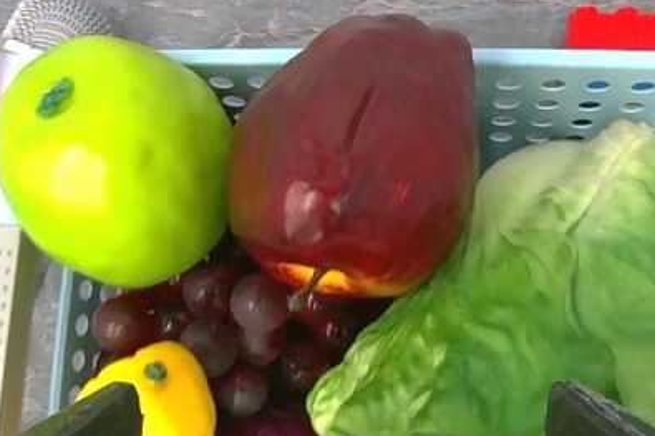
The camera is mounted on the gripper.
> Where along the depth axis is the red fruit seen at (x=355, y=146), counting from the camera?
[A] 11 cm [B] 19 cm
[B]
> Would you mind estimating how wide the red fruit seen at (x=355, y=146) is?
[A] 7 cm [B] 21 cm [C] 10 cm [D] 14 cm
[A]
